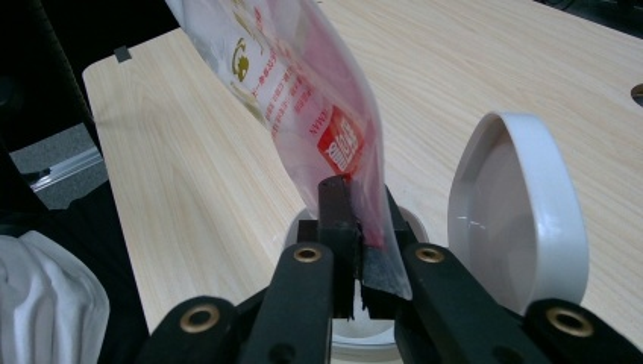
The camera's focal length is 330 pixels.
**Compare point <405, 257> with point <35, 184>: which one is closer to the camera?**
Point <405, 257>

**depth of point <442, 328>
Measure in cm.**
5.6 centimeters

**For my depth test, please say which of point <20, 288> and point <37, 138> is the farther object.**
Point <37, 138>

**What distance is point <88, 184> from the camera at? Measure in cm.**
119.6 centimeters

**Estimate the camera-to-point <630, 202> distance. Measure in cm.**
26.9 centimeters

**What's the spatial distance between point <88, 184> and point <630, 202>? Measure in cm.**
144.0 centimeters

